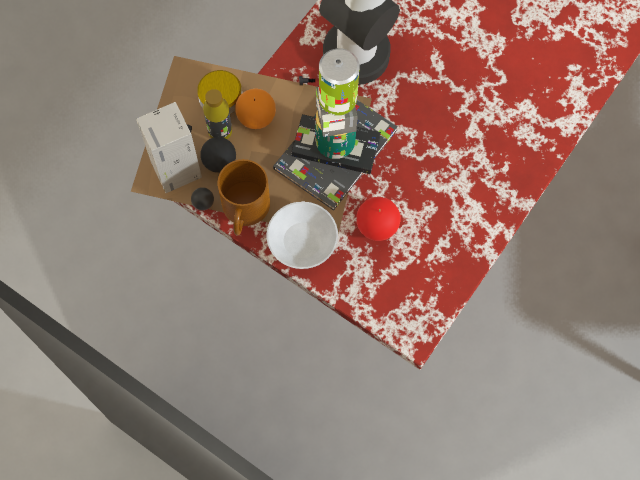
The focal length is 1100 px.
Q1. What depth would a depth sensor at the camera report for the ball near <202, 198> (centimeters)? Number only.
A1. 201

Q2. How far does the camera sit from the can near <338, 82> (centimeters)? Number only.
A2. 177

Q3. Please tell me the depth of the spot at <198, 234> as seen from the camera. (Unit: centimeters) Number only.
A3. 290

